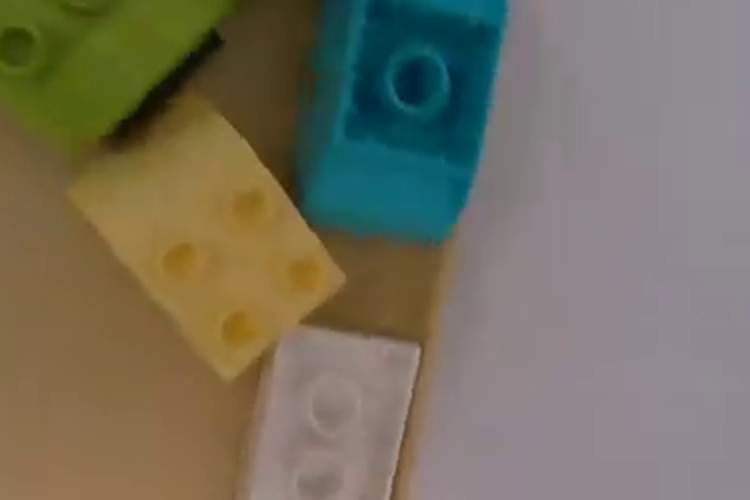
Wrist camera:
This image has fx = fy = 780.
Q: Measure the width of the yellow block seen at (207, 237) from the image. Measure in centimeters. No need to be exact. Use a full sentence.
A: The yellow block seen at (207, 237) has a width of 5 cm.
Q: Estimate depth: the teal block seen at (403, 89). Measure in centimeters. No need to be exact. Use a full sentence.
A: The teal block seen at (403, 89) sits 16 cm from the camera.
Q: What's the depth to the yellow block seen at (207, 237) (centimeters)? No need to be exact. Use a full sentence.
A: The camera is separated from the yellow block seen at (207, 237) by 15 cm.
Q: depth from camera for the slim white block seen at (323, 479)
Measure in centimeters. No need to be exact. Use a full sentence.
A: Along the camera's viewing axis, the slim white block seen at (323, 479) is 17 cm out.
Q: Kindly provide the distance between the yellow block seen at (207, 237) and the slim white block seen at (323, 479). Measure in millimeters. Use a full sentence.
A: Between the yellow block seen at (207, 237) and the slim white block seen at (323, 479), the distance is 60 mm.
